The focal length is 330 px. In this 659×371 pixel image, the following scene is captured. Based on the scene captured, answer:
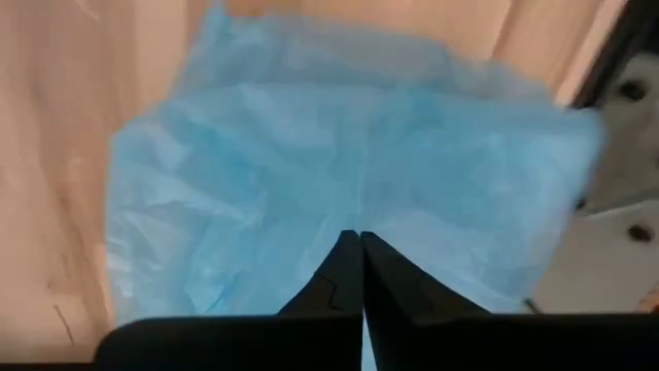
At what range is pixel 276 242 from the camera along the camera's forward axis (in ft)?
0.584

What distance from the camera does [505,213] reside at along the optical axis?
0.608ft

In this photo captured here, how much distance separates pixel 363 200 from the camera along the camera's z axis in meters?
0.175

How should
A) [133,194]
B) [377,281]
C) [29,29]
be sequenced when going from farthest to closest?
[133,194]
[29,29]
[377,281]

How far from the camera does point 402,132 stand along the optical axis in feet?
0.533

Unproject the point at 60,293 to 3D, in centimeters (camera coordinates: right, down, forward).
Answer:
(-14.8, 5.7, 17.9)

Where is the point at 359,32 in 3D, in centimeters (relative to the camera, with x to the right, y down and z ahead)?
(1.2, -6.6, 14.0)

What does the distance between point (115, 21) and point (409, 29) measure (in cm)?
11.6

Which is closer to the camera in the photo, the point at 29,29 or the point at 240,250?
the point at 29,29

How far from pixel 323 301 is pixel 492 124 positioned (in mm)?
140

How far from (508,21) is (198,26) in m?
0.132

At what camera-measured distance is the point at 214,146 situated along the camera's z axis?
153 mm

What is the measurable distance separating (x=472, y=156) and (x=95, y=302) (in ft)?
0.723

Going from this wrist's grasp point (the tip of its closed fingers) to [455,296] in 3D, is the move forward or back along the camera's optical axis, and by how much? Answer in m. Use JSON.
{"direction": "back", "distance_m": 0.045}

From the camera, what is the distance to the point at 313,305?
6.0cm

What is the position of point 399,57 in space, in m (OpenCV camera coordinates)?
(0.029, -0.058, 0.147)

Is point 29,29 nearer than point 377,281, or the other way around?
point 377,281

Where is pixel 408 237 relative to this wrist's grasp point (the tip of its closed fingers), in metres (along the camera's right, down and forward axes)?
(0.032, 0.008, 0.074)

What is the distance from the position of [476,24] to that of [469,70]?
20mm

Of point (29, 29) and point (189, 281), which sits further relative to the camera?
point (189, 281)

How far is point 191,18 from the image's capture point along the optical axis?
0.421 ft

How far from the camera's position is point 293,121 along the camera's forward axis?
0.153 m

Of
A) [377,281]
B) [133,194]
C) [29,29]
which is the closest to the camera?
[377,281]

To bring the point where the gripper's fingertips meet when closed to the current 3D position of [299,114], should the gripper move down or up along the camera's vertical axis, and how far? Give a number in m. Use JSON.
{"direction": "up", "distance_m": 0.053}

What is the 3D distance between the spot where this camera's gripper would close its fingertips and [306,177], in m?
0.067

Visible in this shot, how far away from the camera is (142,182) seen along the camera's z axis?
0.155m

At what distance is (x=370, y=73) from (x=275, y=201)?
0.077 m
